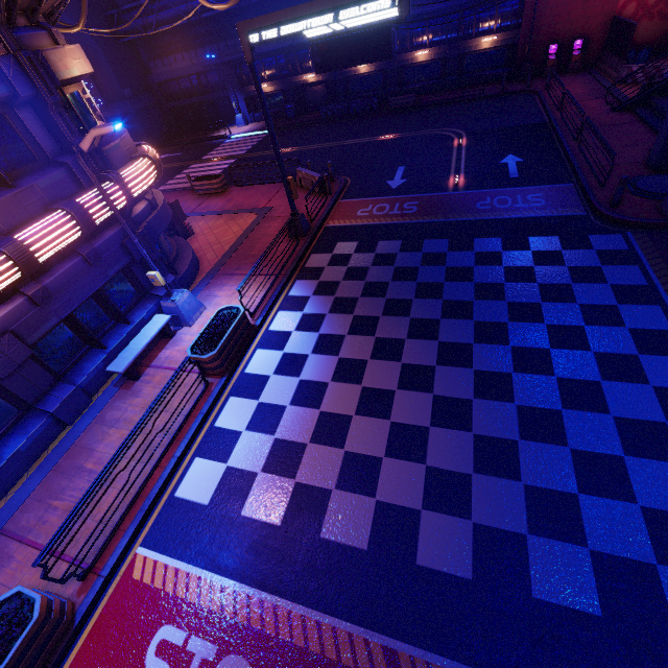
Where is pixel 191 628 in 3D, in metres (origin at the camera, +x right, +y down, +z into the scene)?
(-2.52, 5.22, 5.92)

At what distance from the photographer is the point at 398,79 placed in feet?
97.8

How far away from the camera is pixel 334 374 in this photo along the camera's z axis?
9367 mm

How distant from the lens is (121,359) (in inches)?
401

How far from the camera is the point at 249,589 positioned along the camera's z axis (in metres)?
6.17

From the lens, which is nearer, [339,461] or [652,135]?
[339,461]

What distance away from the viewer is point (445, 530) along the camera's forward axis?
6.21 m

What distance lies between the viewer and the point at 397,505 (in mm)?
6676

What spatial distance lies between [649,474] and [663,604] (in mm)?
2106

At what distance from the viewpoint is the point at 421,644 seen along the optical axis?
17.1 feet

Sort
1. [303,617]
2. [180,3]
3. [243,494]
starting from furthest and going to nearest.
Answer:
1. [180,3]
2. [243,494]
3. [303,617]

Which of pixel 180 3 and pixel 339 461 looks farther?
pixel 180 3

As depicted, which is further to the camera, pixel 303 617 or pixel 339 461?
pixel 339 461

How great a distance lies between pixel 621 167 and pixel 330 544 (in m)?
18.0

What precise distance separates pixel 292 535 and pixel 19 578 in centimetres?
580

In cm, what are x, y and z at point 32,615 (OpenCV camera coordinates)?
(-517, 483, 574)

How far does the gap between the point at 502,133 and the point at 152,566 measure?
25.2 meters

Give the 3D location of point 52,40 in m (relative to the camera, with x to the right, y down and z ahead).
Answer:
(-7.63, -7.97, 9.05)

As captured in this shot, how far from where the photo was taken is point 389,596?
18.7 feet

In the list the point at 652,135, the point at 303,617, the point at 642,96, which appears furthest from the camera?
the point at 642,96

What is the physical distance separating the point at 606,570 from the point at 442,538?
254 centimetres

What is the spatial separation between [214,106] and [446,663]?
44865 millimetres

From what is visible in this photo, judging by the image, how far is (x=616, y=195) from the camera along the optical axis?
11766 mm
